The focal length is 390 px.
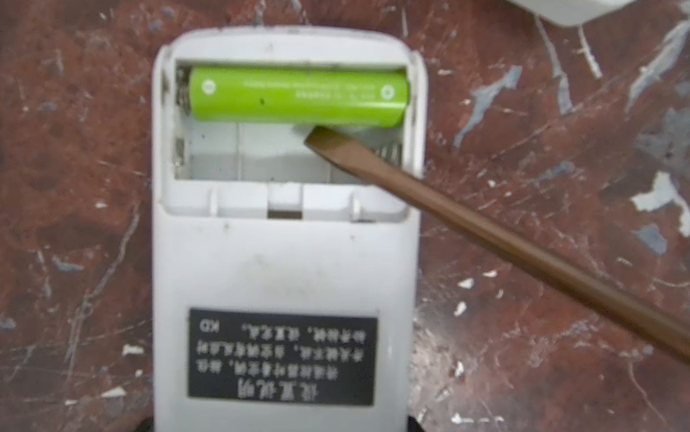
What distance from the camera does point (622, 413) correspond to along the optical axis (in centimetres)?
11.3

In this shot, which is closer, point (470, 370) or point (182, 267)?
point (182, 267)

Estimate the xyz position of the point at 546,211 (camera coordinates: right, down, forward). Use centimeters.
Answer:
(4.7, -0.1, 10.4)

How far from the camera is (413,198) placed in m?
0.077

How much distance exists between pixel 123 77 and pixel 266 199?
0.044m

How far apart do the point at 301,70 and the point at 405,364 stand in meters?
0.057

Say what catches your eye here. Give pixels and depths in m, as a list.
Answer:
- seated battery (297, 97): 0.074 m
- remote control (285, 258): 0.074 m

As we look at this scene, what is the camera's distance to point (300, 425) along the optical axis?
0.250 feet

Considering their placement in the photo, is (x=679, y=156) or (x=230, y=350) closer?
(x=230, y=350)

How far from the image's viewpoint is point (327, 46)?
0.075 metres

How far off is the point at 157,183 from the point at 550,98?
0.298 ft

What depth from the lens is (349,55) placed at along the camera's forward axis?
2.97 inches

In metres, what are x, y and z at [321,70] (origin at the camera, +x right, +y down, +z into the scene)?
(-0.005, -0.026, 0.076)

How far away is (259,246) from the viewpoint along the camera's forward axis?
0.240 ft

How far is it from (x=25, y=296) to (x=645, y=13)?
0.519 feet

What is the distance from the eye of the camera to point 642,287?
0.363 ft

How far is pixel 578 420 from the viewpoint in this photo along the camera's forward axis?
11.1 centimetres

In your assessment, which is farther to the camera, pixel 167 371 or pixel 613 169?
pixel 613 169
